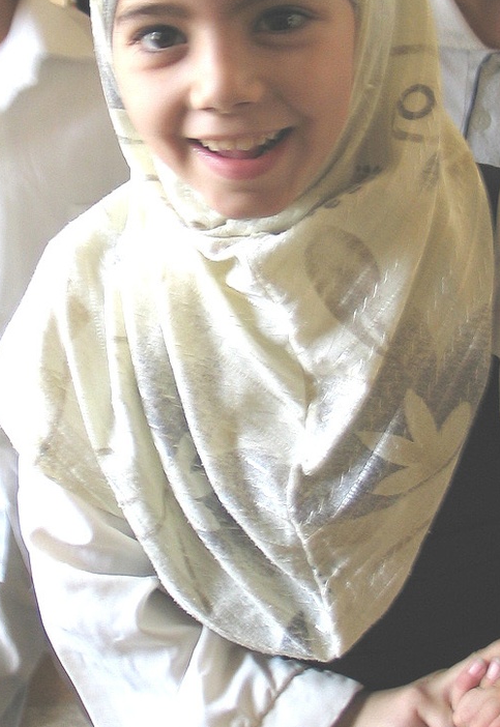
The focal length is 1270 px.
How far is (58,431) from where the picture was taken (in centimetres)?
89

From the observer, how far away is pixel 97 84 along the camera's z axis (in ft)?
3.88

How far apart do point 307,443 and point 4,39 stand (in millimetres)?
549

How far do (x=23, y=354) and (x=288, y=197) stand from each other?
241 millimetres

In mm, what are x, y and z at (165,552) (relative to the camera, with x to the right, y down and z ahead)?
(-59, 131, 896)

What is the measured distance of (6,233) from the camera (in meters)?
1.15

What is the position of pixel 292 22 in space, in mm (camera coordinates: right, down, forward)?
(25, -203, 742)

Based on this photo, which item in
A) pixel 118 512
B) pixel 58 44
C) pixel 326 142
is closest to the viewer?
pixel 326 142

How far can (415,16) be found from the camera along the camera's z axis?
0.81 meters

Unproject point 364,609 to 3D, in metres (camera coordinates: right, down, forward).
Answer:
(0.08, 0.17, 0.89)

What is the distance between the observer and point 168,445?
87 centimetres

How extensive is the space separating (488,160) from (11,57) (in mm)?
450

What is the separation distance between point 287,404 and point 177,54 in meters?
0.24

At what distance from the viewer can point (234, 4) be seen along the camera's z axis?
2.38 feet

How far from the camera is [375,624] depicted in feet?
3.05

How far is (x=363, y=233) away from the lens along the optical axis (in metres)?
0.79

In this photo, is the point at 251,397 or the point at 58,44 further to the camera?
the point at 58,44

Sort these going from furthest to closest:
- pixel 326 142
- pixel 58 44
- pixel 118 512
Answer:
pixel 58 44 → pixel 118 512 → pixel 326 142

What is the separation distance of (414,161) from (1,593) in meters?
0.69

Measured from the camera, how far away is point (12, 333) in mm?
919

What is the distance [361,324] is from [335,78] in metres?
0.16

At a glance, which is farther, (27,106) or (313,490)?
(27,106)

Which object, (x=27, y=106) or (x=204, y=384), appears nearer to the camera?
(x=204, y=384)
